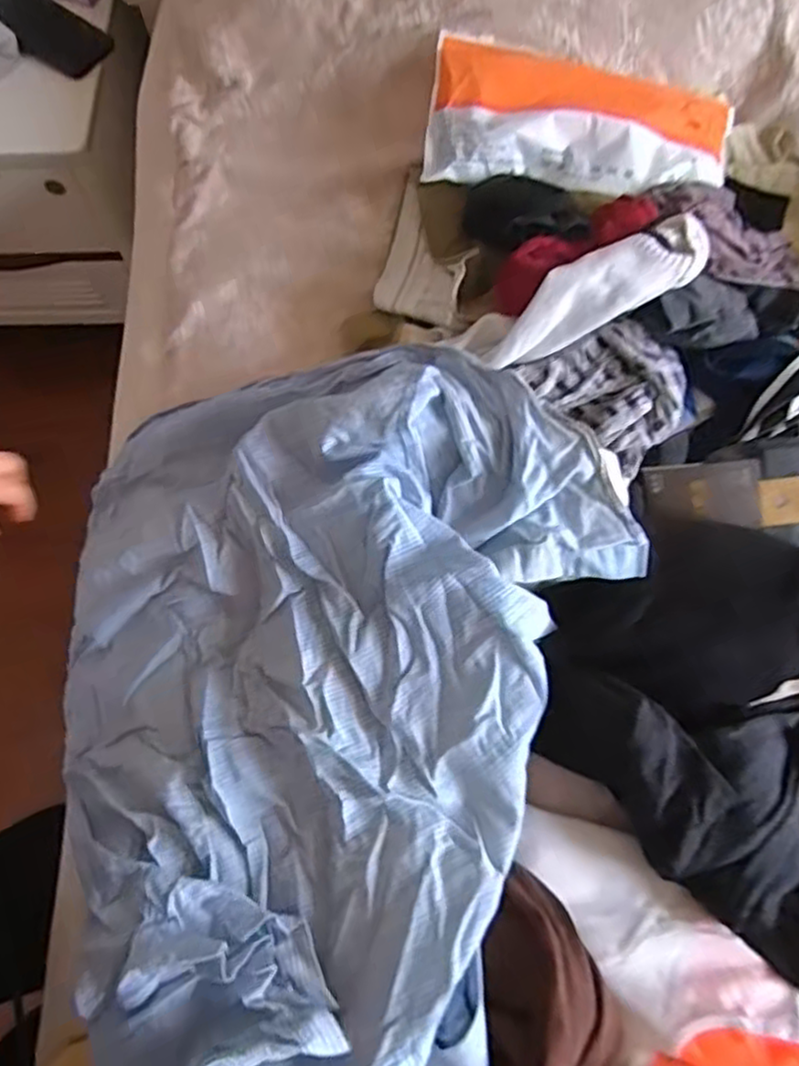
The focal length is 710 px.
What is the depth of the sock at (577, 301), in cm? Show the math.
Endpoints: (469, 356), (706, 232)
True size ≈ 20.1 cm
Size in pixels = √((706 − 469)² + (356 − 232)²) = 267 px
Depth = focal length × true size / size in pixels = 710 × 20.1 / 267 = 53.4 cm
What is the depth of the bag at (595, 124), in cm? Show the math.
Endpoints: (429, 111), (726, 149)
True size ≈ 26.4 cm
Size in pixels = √((726 − 429)² + (149 − 111)²) = 299 px
Depth = focal length × true size / size in pixels = 710 × 26.4 / 299 = 62.7 cm
